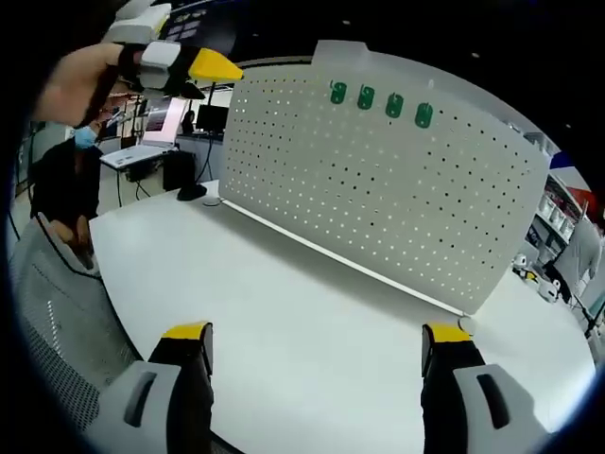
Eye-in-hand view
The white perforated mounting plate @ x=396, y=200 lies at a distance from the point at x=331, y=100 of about 8.4 in.
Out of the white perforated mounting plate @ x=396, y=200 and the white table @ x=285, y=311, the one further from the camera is the white perforated mounting plate.
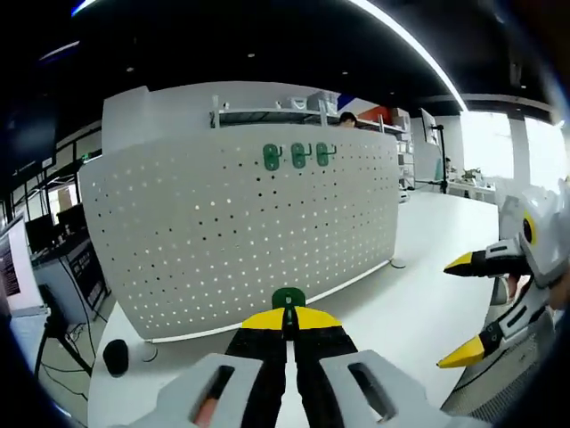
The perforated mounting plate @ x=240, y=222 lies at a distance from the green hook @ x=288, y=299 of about 7.7 in.
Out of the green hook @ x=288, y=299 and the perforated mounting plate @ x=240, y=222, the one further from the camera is the perforated mounting plate.
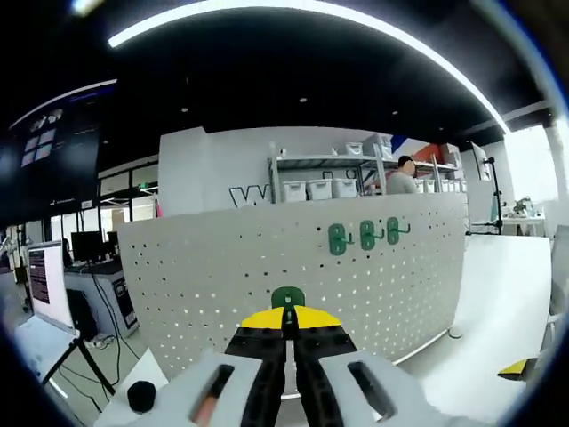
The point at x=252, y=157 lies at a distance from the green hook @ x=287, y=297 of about 108.5 in.
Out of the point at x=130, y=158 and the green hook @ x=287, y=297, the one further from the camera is the point at x=130, y=158.
